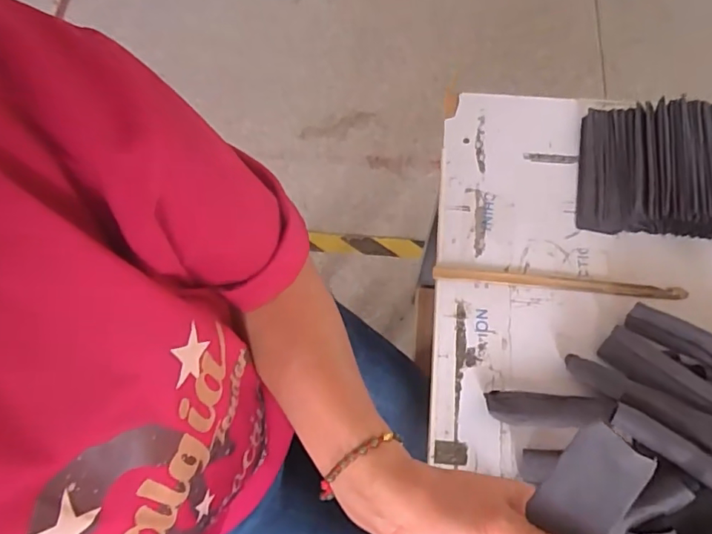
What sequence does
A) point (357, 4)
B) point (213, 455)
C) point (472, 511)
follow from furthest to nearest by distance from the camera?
point (357, 4)
point (213, 455)
point (472, 511)

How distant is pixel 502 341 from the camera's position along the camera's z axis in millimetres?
564

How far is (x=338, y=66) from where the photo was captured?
1.720 m

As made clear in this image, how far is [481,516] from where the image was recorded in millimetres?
305

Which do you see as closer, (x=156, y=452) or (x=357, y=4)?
(x=156, y=452)

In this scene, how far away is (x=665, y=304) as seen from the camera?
57.0cm

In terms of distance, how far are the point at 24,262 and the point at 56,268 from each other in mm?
12

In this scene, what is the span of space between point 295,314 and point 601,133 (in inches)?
18.21

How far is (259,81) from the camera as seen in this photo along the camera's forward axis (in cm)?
182.9

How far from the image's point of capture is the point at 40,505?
0.245 metres

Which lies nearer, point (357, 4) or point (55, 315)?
point (55, 315)

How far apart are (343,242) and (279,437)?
38.18 inches

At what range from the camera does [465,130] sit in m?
0.654

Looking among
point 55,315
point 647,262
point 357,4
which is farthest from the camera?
point 357,4

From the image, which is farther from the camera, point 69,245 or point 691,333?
point 691,333

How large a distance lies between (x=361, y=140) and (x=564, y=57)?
0.834m

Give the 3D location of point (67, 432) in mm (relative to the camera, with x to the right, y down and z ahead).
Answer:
(-130, 74, 238)

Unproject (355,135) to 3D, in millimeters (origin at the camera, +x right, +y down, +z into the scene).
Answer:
(-1, -394, 1585)

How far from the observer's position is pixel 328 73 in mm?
1726

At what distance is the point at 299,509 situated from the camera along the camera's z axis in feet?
1.862

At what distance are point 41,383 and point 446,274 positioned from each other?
43.4 cm

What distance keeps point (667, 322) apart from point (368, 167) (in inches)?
42.99

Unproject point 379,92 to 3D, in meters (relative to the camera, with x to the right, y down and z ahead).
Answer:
(0.074, -0.551, 1.670)
